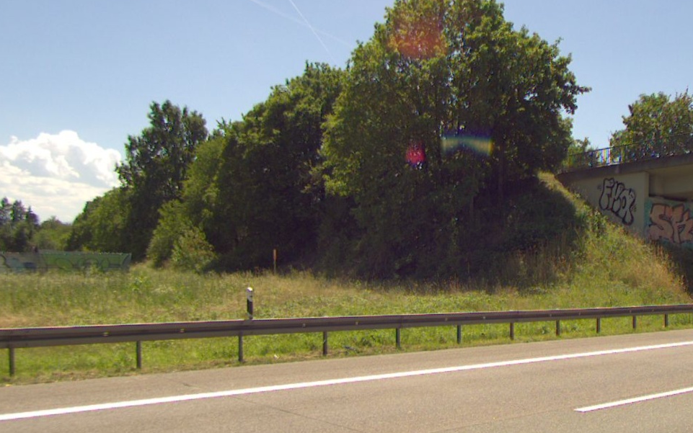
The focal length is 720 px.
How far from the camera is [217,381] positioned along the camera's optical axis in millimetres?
10563

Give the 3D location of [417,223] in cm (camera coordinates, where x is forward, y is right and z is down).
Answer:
(4140, 416, 41)

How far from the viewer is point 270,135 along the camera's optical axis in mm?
54424

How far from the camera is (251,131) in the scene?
56343 millimetres

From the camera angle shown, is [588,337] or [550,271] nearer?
[588,337]

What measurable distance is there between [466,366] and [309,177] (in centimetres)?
4286

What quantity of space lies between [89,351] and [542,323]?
13.5m

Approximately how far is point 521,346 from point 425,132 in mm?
22946

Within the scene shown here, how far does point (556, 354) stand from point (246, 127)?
46850mm

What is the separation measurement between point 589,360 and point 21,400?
914 centimetres

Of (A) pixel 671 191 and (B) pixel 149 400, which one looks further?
(A) pixel 671 191

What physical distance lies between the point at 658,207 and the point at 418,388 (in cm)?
3220

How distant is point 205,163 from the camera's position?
7184 centimetres

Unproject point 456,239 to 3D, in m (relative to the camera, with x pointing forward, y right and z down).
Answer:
(38.64, 6.04, 1.20)

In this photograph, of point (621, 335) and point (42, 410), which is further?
point (621, 335)

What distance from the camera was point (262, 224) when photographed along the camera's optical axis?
202 feet

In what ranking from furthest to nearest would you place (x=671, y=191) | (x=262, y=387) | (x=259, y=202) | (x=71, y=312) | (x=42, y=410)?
(x=259, y=202) → (x=671, y=191) → (x=71, y=312) → (x=262, y=387) → (x=42, y=410)

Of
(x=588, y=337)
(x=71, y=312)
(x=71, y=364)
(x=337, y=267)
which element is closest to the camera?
(x=71, y=364)

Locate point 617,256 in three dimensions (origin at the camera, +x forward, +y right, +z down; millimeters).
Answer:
(33241, 12972, 1788)

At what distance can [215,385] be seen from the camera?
1022 centimetres

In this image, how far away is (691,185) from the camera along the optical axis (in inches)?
1445

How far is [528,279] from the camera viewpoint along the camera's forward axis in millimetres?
32084

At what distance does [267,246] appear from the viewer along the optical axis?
58.3m
